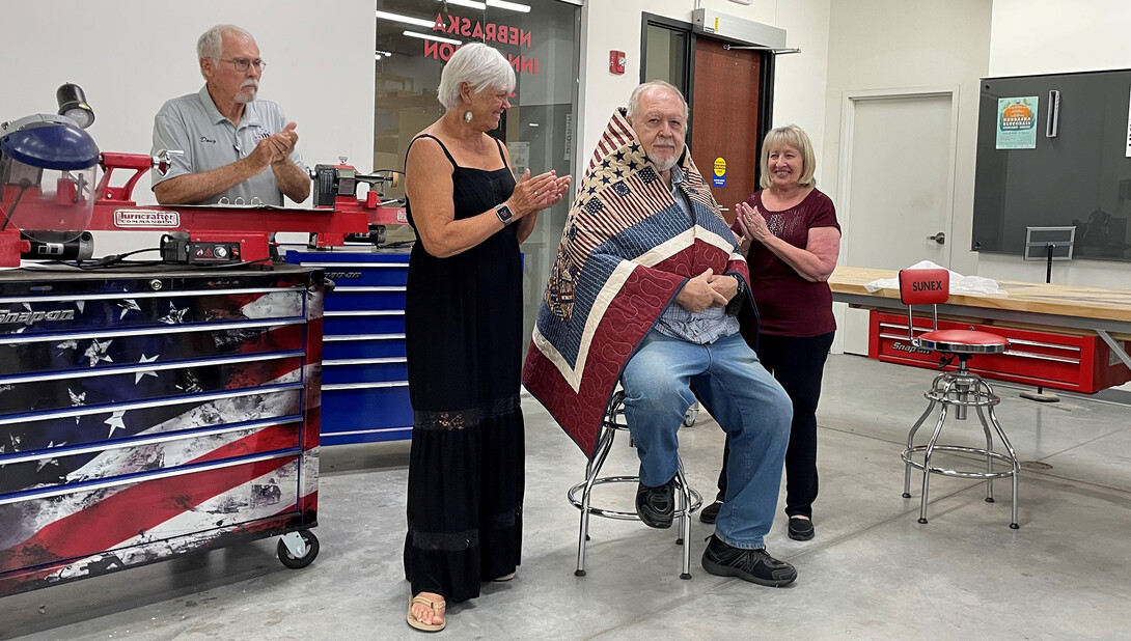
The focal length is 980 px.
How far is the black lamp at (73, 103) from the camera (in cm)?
303.3
